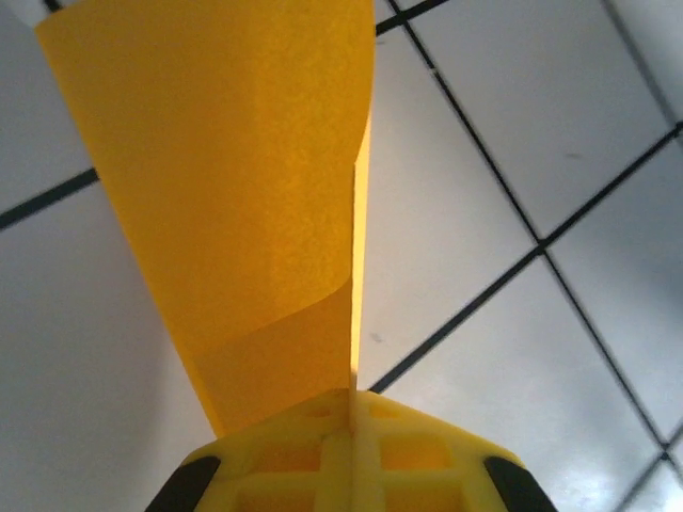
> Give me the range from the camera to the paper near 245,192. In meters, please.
About 0.123 m.
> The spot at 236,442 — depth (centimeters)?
About 6.9 cm from the camera.
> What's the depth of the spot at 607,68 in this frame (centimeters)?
The depth is 18.2 cm.
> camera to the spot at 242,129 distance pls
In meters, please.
Maybe 0.123 m.
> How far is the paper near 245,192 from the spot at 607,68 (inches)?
Somewhere around 6.6 in.
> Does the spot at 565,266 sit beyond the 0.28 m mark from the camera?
nope
